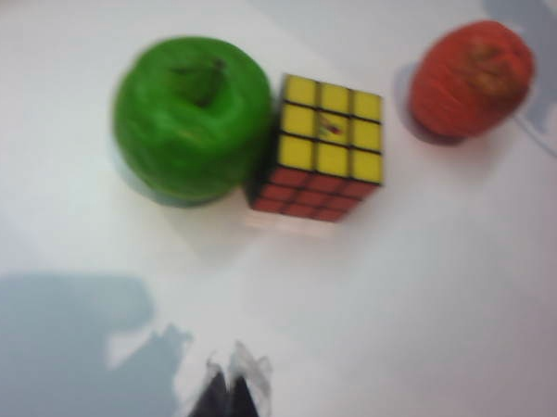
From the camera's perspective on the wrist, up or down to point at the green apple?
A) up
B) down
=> A)
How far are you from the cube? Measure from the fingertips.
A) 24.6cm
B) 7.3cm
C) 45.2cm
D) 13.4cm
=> D)
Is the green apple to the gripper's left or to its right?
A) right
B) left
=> B)
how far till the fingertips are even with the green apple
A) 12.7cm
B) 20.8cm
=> A)
